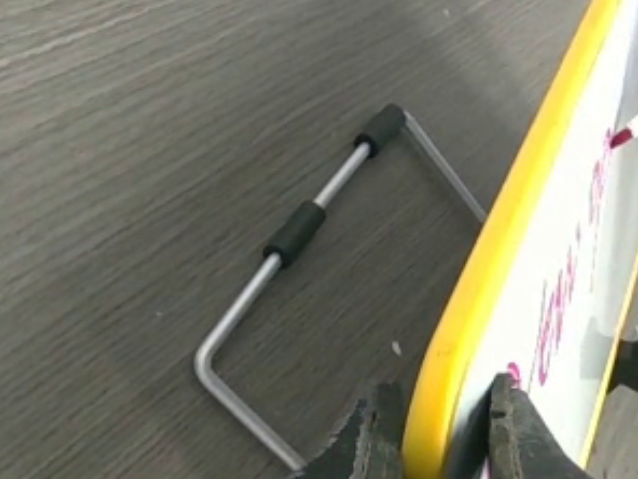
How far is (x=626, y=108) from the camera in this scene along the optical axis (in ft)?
0.774

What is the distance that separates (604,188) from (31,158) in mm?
159

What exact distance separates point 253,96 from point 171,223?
0.209 feet

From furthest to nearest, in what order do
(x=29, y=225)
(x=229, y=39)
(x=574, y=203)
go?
(x=229, y=39), (x=29, y=225), (x=574, y=203)

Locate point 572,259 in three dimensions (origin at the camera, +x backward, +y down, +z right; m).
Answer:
(-0.194, 0.005, 0.060)

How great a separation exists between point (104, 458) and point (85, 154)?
88 mm

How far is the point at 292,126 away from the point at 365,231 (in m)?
0.047

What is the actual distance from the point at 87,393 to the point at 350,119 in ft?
0.504

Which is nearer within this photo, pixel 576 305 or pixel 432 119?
pixel 576 305

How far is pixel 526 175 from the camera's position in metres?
0.143

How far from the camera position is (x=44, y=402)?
230 mm

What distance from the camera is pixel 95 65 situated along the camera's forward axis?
0.274m

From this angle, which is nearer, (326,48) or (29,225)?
(29,225)

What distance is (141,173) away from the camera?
271 millimetres

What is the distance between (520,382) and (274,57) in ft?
0.648

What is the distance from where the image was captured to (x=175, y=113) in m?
0.287

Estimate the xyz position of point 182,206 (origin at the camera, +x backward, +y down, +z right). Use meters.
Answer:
(-0.277, -0.010, -0.042)

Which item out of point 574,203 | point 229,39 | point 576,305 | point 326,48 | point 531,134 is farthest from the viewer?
point 326,48

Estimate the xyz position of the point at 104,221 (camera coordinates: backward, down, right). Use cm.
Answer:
(-25.8, -0.5, -6.1)

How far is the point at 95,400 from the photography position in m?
0.239

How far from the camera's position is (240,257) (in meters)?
0.284

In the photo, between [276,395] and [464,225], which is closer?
[276,395]

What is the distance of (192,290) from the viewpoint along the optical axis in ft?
0.884
